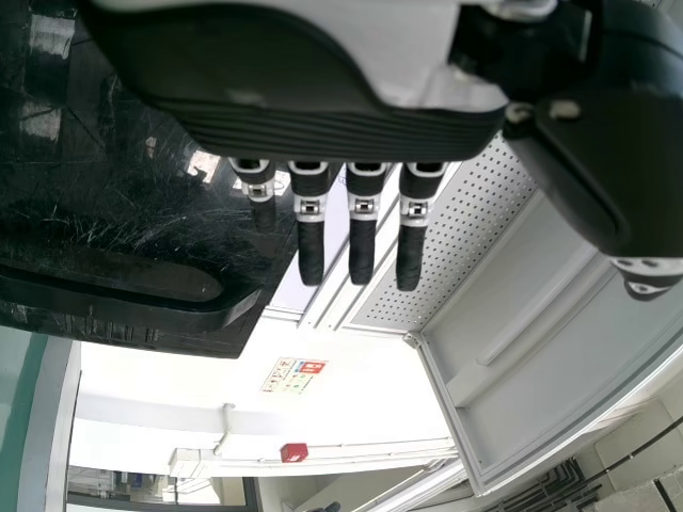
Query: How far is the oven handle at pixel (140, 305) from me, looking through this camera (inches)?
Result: 10
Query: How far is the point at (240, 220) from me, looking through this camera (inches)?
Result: 10
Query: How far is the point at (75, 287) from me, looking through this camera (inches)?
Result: 9
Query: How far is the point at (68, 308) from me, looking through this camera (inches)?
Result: 10
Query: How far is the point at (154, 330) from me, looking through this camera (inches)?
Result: 12
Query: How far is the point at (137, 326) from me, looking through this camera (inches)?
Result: 11
